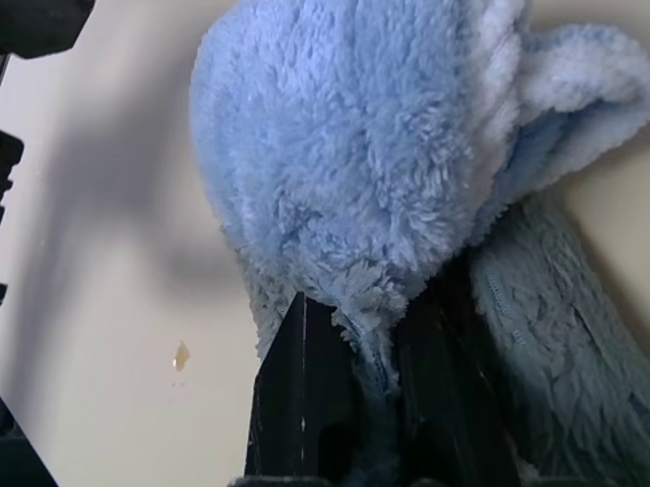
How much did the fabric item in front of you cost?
Can't tell from the photo.
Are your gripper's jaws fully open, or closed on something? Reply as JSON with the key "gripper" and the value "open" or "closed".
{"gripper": "closed"}
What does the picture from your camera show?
A black gripper is pinching a fluffy light-blue cloth above a pale, cream-coloured surface that has a small amber spot on it.
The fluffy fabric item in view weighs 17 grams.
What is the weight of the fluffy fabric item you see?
17 grams
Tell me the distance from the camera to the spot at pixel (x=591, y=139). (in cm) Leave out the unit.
9.5
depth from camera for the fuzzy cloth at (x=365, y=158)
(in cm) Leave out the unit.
9.0
